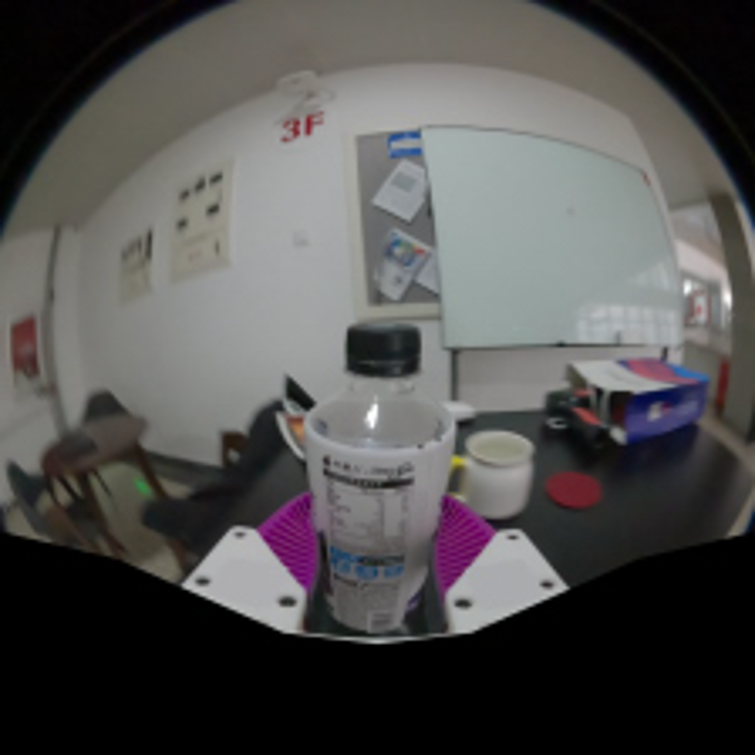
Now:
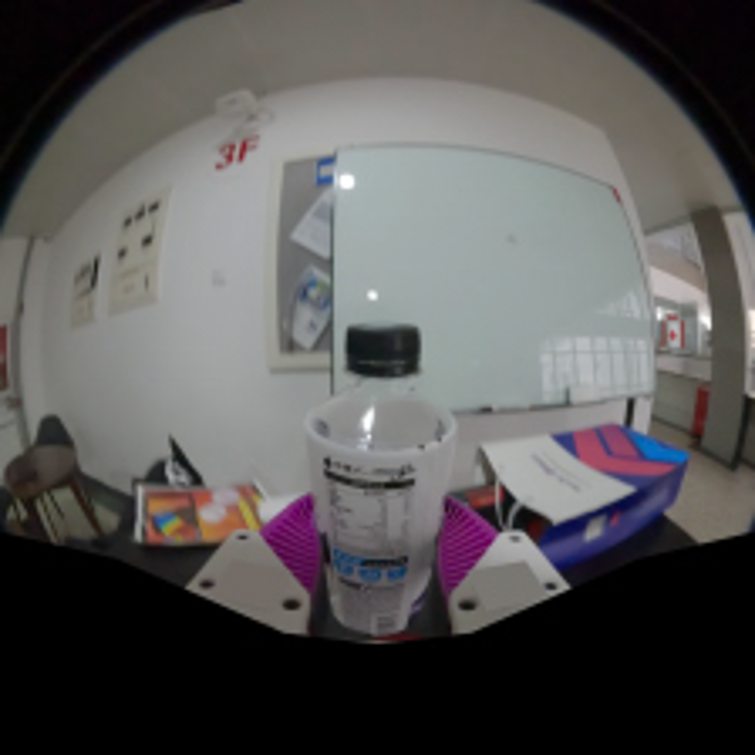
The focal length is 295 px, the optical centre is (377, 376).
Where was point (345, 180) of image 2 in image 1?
[433, 155]
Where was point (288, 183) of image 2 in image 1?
[362, 155]
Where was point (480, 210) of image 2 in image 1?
[544, 187]
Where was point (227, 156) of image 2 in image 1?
[293, 130]
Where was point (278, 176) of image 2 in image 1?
[351, 149]
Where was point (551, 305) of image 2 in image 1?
[602, 265]
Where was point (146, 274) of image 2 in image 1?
[216, 240]
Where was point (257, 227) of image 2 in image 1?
[337, 193]
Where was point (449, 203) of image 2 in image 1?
[521, 180]
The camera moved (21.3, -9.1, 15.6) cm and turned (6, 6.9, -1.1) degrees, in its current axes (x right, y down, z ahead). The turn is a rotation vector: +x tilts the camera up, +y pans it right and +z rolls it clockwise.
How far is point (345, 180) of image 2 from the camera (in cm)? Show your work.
In image 1: (433, 155)
Lens distortion: too large to triangulate
Estimated depth ≈ 77.8 cm
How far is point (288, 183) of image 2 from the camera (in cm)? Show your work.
In image 1: (362, 155)
Lens distortion: too large to triangulate
Estimated depth ≈ 109.9 cm
